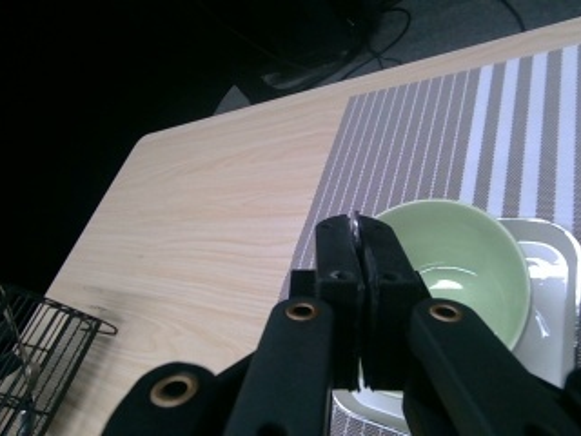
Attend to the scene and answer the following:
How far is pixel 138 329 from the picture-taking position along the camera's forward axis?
0.475 meters

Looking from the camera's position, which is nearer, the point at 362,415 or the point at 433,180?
the point at 362,415

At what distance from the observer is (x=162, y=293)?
19.12 inches

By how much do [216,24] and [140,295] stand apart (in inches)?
55.30

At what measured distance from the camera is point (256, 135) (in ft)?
1.813

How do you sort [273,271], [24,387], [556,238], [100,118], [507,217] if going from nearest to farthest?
[556,238] < [507,217] < [273,271] < [24,387] < [100,118]

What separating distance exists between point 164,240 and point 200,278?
4.70 inches

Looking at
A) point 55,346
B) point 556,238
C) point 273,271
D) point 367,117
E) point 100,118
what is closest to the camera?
point 556,238

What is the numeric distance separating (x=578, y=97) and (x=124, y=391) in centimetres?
51.4

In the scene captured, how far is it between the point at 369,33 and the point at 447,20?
34.9 cm

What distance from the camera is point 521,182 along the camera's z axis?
0.291 metres

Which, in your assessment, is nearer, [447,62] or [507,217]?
[507,217]

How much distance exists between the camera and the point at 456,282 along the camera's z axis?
0.265 meters

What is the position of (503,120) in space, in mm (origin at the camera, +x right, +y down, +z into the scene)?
(184, -84, 330)

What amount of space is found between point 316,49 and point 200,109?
564 millimetres

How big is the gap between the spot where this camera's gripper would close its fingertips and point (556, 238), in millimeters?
207

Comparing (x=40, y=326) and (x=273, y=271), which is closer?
(x=273, y=271)

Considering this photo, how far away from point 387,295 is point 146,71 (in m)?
1.491

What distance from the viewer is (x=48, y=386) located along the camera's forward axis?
519mm

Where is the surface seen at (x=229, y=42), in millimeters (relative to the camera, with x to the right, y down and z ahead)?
(-255, -737, 1669)

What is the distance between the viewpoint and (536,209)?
10.81 inches

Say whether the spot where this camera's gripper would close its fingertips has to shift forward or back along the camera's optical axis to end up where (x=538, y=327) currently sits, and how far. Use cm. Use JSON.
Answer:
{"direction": "forward", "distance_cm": 12.2}

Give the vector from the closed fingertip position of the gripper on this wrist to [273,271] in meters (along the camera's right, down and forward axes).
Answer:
(-0.031, 0.047, 0.285)

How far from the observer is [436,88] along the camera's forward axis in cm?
39.7

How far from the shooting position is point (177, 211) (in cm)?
56.9

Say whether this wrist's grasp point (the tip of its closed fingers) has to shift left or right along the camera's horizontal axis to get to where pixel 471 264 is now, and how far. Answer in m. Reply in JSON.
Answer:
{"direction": "right", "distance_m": 0.104}

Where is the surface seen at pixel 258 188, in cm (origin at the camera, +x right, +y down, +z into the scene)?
(-3.8, -3.7, 48.4)
